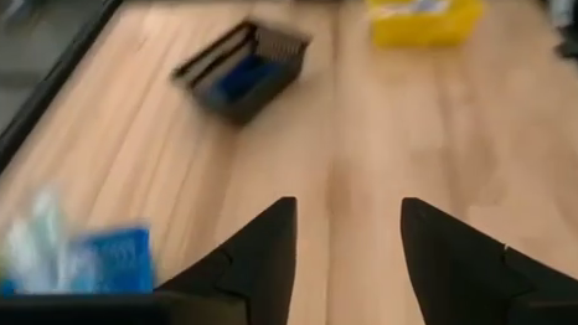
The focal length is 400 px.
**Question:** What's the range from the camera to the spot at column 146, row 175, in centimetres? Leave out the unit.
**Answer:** 46.7

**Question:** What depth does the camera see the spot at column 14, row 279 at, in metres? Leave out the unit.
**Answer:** 0.335

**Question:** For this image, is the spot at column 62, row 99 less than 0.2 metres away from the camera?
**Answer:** no

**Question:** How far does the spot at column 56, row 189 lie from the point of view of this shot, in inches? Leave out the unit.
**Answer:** 18.4

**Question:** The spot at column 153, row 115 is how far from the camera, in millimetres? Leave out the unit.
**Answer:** 532

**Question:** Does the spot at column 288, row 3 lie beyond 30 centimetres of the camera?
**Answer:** yes

